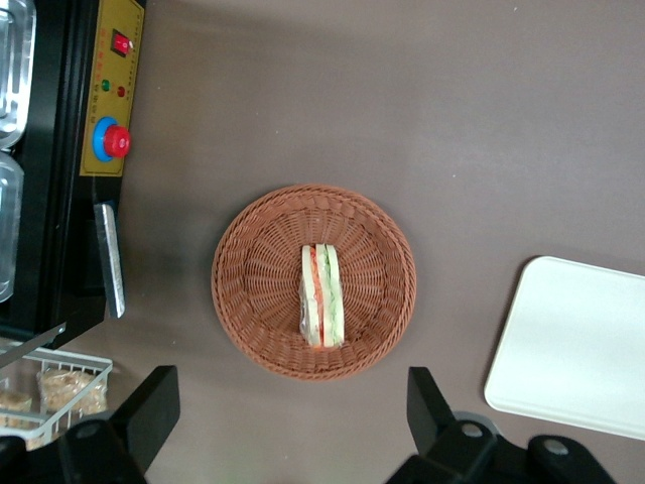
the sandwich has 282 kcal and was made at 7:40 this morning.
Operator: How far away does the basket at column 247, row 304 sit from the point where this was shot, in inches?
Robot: 23.9
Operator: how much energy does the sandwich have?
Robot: 282 kcal
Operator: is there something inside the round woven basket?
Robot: yes, there's a sandwich in it.
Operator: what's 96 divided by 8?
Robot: 12
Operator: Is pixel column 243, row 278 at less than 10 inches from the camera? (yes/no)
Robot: No
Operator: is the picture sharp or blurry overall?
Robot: mostly sharp
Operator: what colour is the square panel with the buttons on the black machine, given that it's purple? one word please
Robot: yellow
